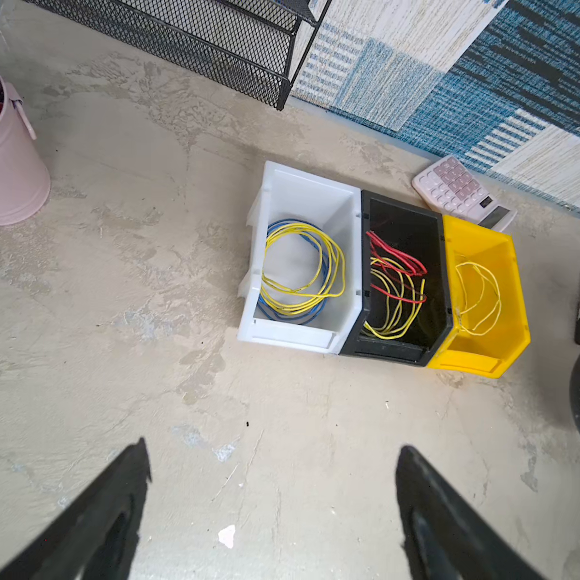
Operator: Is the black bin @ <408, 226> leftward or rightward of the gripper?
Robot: Right.
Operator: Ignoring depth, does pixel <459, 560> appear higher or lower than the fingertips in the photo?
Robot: Lower.
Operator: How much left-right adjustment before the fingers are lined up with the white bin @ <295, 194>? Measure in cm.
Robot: 3 centimetres right.
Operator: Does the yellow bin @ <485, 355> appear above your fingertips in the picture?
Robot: Yes.
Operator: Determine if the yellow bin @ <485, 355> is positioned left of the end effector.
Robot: No.
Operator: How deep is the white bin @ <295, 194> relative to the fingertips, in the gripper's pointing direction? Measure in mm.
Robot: Approximately 328 millimetres.
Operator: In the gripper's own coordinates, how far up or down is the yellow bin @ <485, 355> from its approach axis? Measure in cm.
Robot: 18 centimetres down.
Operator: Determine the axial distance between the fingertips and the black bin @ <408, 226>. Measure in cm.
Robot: Approximately 35 centimetres.
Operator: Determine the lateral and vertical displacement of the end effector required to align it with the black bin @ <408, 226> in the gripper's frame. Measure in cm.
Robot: 19 centimetres right, 4 centimetres down.
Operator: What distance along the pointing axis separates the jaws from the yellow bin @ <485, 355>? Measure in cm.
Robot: Approximately 27 centimetres.
